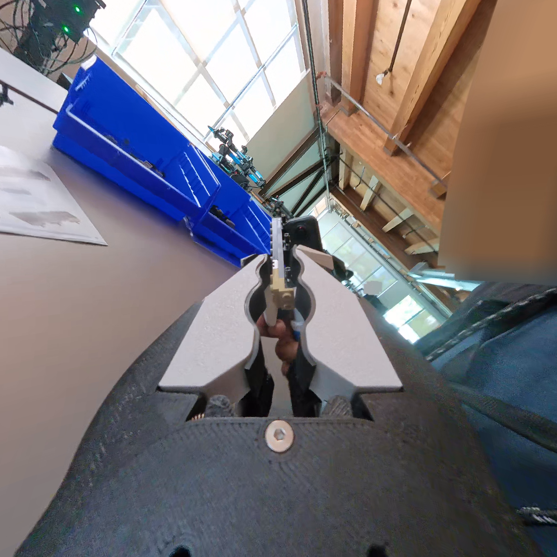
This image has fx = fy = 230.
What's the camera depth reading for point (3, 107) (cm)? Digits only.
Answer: 28.2
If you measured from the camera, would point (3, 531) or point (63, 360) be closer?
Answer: point (3, 531)
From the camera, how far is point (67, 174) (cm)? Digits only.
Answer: 28.3
